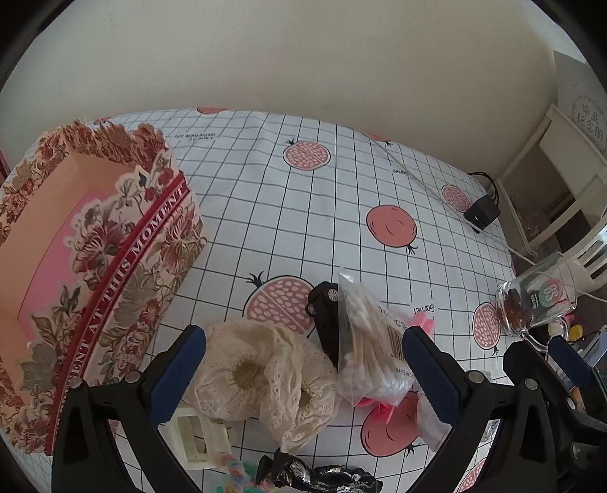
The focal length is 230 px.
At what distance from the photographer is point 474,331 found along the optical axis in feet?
0.68

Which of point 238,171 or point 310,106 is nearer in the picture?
point 238,171

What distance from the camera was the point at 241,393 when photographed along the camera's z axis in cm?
12.5

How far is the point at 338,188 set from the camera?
27.0cm

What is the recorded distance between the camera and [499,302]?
9.10 inches

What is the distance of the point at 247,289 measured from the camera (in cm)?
19.5

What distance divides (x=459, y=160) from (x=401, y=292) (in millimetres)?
441

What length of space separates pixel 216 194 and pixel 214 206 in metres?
0.02

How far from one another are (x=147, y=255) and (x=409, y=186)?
0.33 meters

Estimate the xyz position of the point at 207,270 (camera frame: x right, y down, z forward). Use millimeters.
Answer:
(-85, 9, 196)

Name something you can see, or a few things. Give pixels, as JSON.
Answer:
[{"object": "printed cardboard box", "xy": [95, 266]}]

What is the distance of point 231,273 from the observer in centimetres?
19.9

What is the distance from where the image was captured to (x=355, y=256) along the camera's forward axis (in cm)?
22.7

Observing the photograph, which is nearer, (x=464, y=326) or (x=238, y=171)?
(x=464, y=326)

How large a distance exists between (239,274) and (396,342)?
5.49 inches

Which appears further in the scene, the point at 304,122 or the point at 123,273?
the point at 304,122

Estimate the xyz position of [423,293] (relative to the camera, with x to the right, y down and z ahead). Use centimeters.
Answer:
(12.7, 3.5, 22.0)

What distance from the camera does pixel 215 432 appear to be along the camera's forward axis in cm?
12.2
